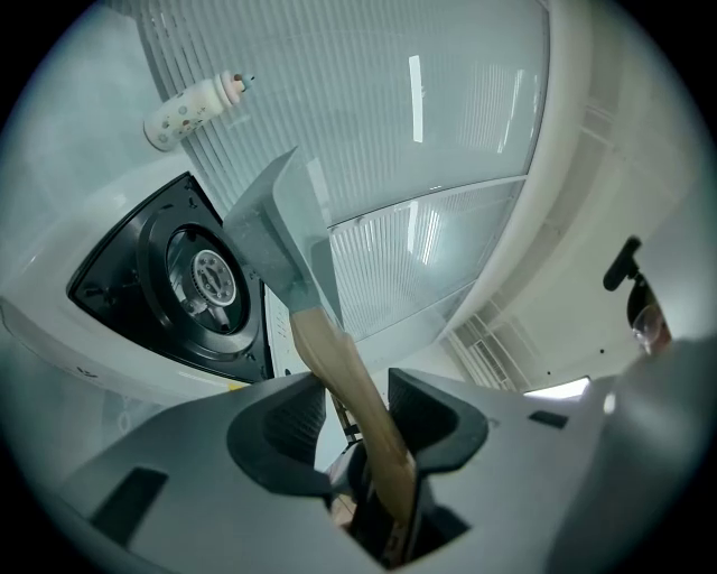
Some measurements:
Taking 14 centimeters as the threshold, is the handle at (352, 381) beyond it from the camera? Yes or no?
no
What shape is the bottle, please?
The bottle is roughly cylindrical, with a narrower top.
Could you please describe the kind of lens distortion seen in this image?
Strong fisheye distortion
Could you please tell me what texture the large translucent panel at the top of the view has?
It has a ribbed texture of narrow parallel lines.
